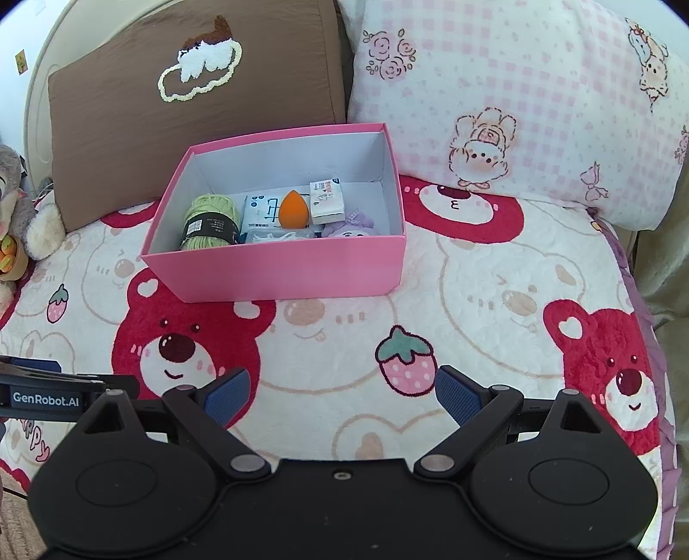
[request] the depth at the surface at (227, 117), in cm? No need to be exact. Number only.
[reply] 39
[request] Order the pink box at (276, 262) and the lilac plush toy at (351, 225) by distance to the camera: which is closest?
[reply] pink box
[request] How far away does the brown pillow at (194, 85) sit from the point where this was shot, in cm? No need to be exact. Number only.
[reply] 36
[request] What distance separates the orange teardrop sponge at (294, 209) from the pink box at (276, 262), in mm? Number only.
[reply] 111
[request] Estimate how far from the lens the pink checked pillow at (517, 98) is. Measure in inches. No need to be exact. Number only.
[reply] 13
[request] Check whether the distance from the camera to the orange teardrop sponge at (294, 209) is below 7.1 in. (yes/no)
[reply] No
